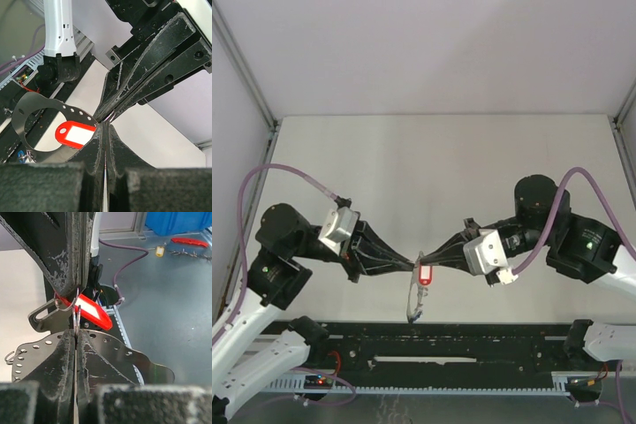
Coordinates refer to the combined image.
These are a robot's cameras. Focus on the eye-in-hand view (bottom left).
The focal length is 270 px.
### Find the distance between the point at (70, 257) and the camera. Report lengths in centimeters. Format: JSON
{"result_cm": 13.6}

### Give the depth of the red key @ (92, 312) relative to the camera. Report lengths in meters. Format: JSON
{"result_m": 0.159}

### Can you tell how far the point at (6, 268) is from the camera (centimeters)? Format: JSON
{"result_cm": 70.8}

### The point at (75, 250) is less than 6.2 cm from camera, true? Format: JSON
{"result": false}

